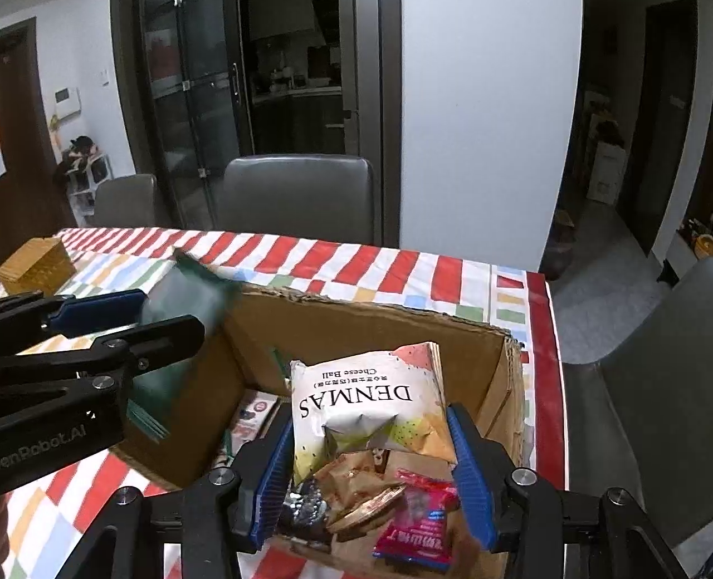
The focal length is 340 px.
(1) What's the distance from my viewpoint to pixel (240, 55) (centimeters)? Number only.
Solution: 119.3
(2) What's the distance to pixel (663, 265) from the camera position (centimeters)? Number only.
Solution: 160.7
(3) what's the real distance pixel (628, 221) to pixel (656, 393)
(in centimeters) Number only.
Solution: 274.6
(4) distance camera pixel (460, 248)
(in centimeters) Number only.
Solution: 134.7
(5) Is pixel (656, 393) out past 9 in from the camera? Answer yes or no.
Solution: Yes.
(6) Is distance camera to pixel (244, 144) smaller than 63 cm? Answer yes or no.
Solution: No.
